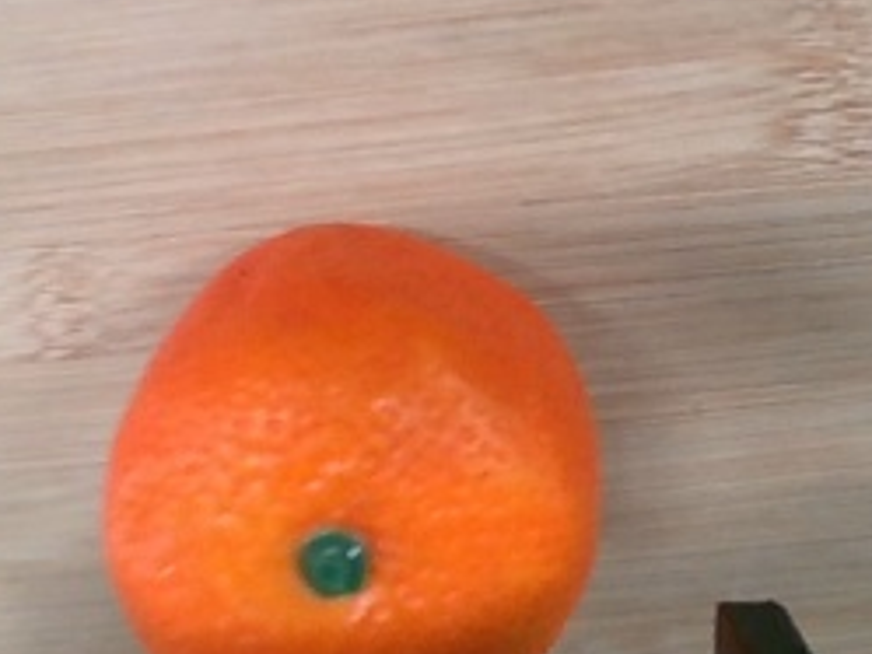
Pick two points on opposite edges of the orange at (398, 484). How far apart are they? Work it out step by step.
Actual size ~ 6.5 cm
Endpoints: (106, 484), (600, 484)
Size in the image = 600 - 106 = 494 px
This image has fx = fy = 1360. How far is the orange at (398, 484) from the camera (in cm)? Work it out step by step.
Distance from the camera = focal length * actual size / size in the image = 1360 * 6.5 / 494 = 17.9 cm
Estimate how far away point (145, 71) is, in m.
0.210
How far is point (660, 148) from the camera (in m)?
0.212
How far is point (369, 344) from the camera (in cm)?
16.8
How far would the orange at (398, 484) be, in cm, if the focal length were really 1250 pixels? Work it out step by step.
Distance from the camera = focal length * actual size / size in the image = 1250 * 6.5 / 494 = 16.4 cm
